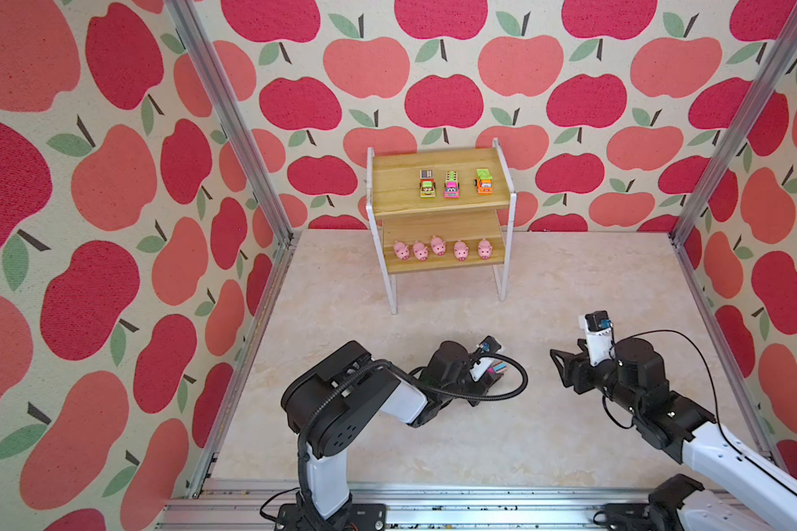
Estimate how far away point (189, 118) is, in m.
0.844
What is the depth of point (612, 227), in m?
1.267
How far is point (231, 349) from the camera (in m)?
0.995
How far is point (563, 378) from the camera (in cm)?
75.8
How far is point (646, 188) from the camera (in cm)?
115.7
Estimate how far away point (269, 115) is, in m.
0.982
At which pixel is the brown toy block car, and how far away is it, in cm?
(428, 185), 82.1 cm
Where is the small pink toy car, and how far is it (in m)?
(452, 191), 0.824 m
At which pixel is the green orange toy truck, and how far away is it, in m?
(483, 183), 0.832 m
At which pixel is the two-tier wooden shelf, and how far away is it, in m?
(430, 213), 0.816 m
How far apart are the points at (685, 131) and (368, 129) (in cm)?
78.7
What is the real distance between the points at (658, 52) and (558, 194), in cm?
41.1
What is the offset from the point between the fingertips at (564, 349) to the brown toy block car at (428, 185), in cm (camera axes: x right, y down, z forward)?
-27.4, -32.7, -0.6
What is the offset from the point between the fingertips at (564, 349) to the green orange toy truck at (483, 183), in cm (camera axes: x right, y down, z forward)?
-16.3, -33.4, 0.4
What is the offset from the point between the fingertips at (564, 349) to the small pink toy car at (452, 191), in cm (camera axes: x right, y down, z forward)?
-22.6, -31.6, -0.4
